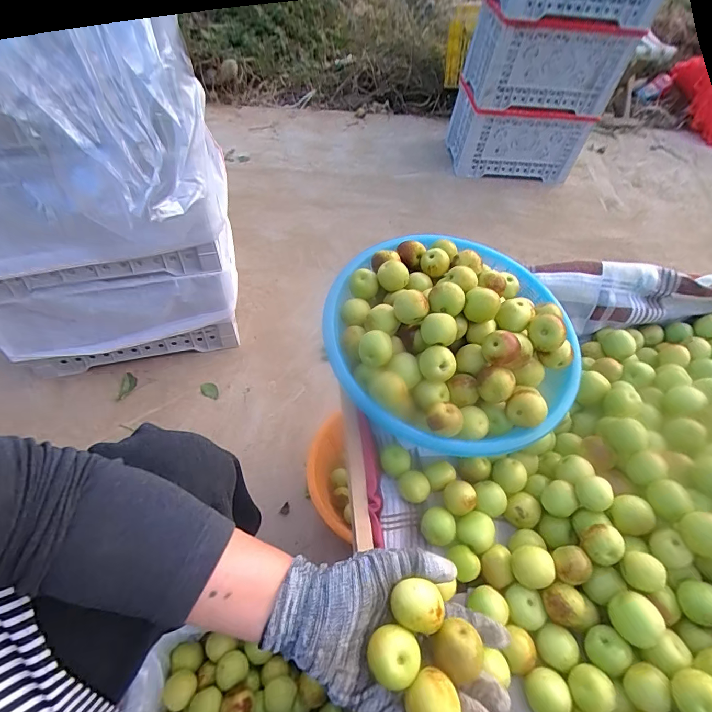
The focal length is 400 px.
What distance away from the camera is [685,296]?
1.714ft

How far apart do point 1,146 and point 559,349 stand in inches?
26.56

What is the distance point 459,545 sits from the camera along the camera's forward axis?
1.266ft

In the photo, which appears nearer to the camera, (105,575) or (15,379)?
(105,575)

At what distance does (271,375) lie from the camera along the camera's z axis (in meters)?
0.88

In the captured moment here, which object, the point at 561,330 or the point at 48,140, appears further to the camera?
the point at 48,140

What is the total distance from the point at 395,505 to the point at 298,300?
0.67 meters

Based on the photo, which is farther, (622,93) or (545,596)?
(622,93)

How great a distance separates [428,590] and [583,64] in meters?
1.41

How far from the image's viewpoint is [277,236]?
108.5 cm

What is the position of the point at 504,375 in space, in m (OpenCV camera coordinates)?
(0.137, 0.017, 0.377)

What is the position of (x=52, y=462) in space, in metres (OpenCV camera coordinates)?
(-0.199, 0.070, 0.263)

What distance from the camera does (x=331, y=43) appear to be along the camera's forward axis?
1.52m

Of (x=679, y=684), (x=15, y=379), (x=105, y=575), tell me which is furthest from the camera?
(x=15, y=379)

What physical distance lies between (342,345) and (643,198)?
146.6 cm

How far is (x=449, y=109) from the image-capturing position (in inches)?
59.56

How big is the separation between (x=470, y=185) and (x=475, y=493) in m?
1.21

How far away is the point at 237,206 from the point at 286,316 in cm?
43.4

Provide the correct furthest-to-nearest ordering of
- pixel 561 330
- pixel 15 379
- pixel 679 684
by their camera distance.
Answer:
pixel 15 379 > pixel 561 330 > pixel 679 684

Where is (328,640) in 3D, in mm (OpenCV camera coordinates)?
(-18, 187, 271)

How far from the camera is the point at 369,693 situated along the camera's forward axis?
271mm

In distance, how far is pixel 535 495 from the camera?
41.4 cm

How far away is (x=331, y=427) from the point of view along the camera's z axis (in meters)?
0.77
